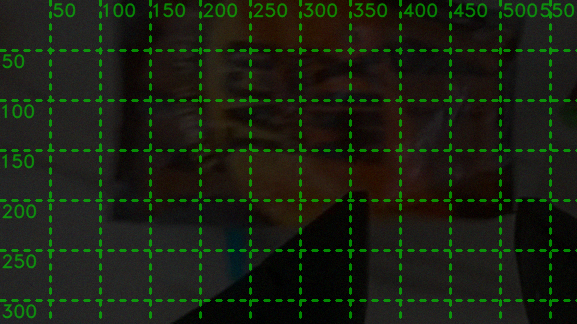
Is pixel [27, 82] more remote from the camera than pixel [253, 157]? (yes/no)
Yes
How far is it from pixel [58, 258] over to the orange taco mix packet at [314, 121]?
11.2 centimeters
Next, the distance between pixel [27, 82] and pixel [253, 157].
8.6 centimeters
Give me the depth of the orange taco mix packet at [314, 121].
16.0 centimeters
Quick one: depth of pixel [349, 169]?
15.8 centimeters
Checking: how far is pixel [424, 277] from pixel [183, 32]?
10.8 centimeters
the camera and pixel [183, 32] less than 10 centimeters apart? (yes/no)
No
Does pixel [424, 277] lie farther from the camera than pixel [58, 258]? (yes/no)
No
